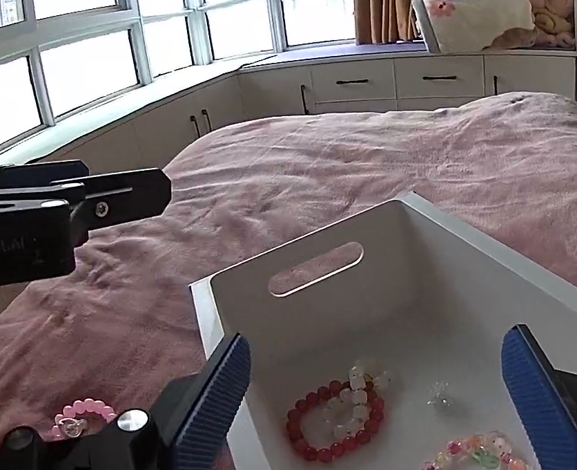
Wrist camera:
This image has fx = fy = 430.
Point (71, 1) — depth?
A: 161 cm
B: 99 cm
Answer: A: 161 cm
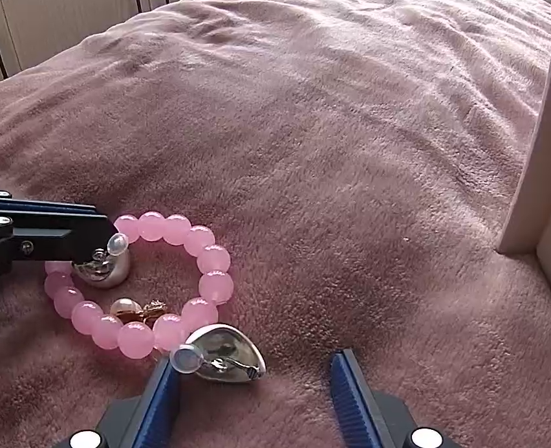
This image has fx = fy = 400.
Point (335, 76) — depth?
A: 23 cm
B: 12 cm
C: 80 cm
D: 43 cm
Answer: A: 23 cm
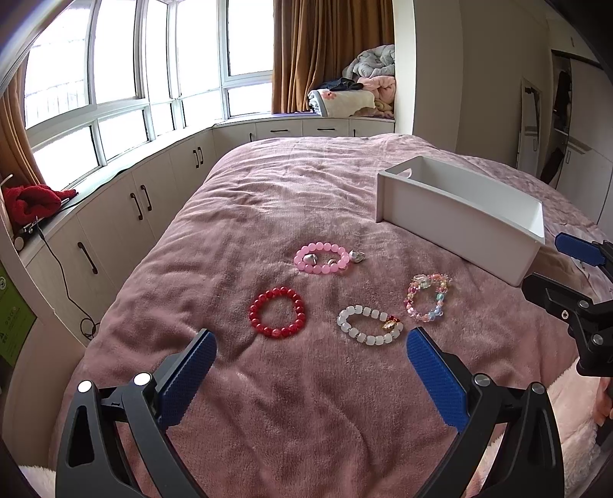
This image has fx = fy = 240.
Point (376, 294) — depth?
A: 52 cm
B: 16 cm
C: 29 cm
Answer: C: 29 cm
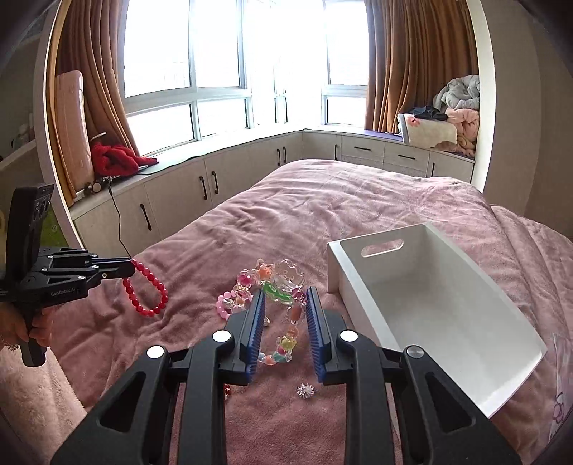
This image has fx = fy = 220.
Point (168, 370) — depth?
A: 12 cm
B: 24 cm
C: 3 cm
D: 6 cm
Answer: D: 6 cm
